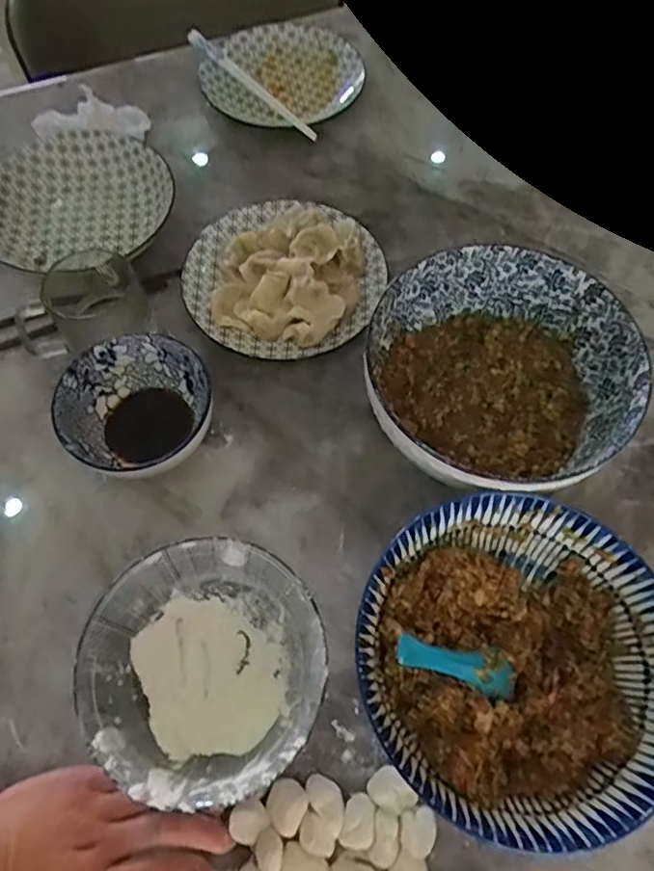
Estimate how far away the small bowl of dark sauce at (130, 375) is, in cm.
49.6
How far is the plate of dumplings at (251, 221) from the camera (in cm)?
58.2
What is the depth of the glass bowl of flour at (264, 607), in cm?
40.3
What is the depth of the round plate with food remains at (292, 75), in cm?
73.4
